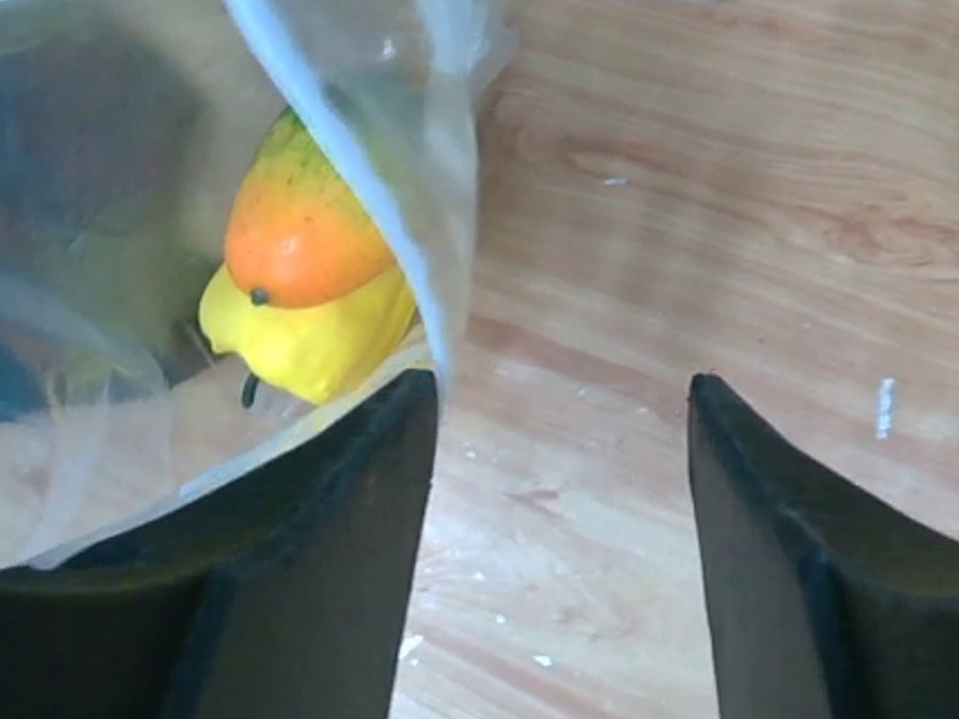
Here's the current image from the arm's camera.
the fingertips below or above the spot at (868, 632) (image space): above
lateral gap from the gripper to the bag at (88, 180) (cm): 24.3 left
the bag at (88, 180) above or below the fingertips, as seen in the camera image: above
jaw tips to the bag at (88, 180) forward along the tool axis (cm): 23.1
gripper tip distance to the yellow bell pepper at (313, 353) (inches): 8.5
